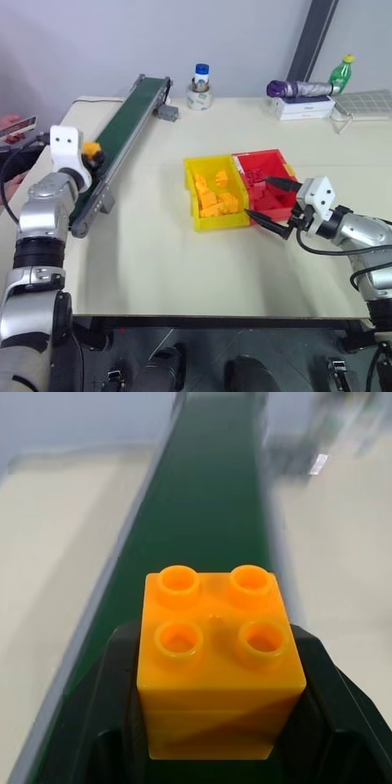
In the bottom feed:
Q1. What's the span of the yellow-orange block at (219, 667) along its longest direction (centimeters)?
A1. 4.4cm.

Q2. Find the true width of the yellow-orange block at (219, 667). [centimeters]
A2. 3.1cm.

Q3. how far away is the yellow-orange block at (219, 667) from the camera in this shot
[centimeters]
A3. 6.5cm.

